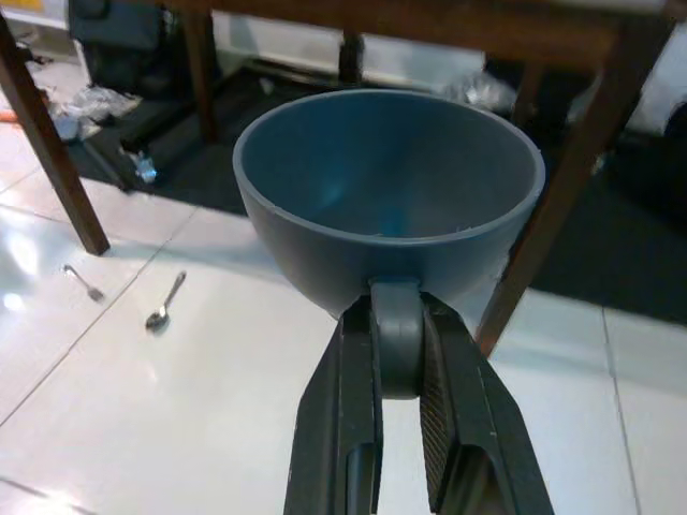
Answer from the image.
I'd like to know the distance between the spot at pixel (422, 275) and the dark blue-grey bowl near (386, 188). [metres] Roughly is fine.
0.08
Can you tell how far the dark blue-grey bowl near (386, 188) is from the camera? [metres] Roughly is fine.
0.18
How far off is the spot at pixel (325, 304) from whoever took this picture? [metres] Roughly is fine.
0.13
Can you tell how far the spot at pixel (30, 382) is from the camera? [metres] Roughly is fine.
0.79
